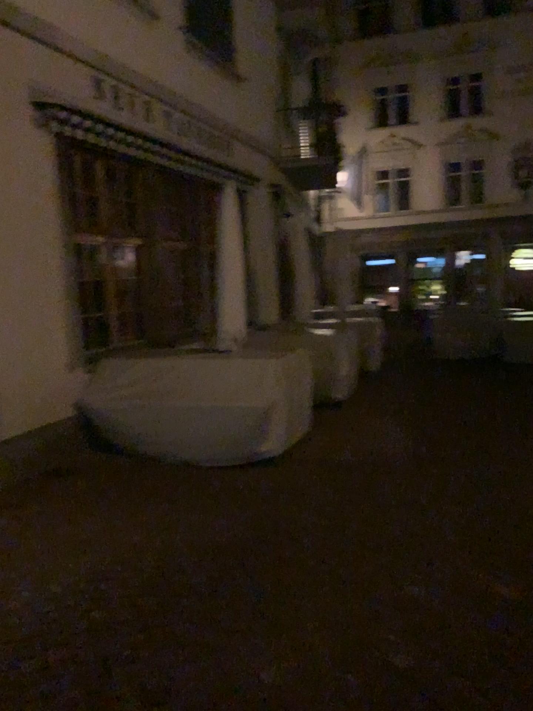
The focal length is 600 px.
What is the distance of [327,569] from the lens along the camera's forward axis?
3.26 metres

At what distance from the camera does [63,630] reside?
267 centimetres

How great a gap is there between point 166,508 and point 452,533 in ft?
6.18

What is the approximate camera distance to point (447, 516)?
401cm

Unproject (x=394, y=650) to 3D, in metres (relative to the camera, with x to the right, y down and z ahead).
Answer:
(0.56, 1.31, 2.58)

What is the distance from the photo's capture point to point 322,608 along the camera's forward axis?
2883 mm

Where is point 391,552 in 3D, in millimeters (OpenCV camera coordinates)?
(737, 1198, 3480)

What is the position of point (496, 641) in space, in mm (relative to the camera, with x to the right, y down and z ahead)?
(1039, 1317, 2670)

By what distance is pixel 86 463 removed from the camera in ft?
16.4

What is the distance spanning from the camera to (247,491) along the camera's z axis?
4.42m

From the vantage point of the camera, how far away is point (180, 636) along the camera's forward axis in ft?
8.65

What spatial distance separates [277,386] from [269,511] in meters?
1.11

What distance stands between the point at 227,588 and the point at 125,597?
0.51 meters

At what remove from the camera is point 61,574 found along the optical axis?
3160 millimetres

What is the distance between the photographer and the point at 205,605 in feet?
9.42

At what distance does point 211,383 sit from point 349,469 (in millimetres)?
1352
